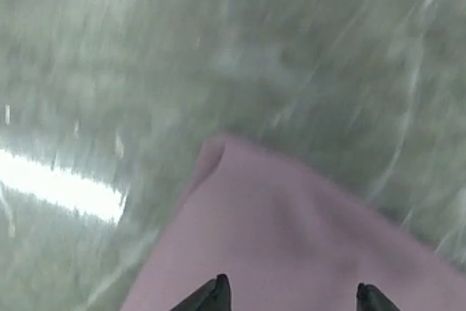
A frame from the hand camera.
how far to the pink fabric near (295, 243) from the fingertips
5.9 centimeters
